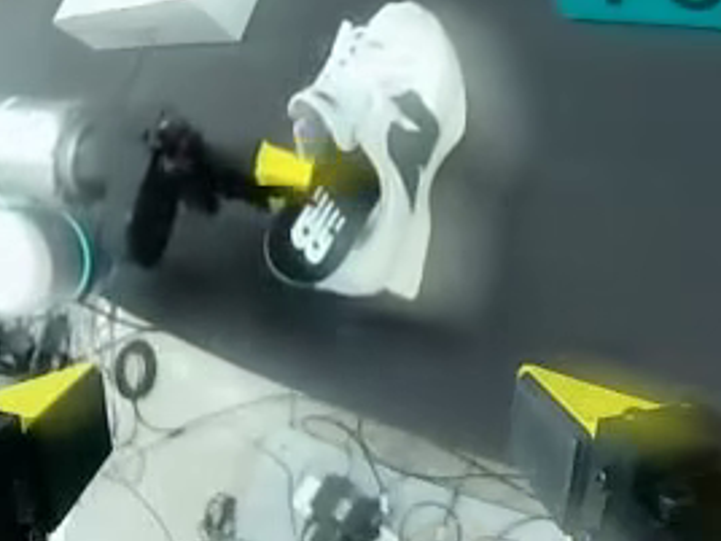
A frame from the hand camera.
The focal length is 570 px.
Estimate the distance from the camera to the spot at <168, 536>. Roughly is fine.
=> 151 centimeters
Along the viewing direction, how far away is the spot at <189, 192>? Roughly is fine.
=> 42 centimeters
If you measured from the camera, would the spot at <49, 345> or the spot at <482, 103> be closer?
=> The spot at <482, 103>
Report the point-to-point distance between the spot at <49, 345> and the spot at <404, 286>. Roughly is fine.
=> 187 centimeters
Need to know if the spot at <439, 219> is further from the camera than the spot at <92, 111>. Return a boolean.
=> True
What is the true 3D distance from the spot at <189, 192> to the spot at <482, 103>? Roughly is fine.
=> 27 centimeters
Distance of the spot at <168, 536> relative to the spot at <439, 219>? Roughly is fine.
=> 147 centimeters
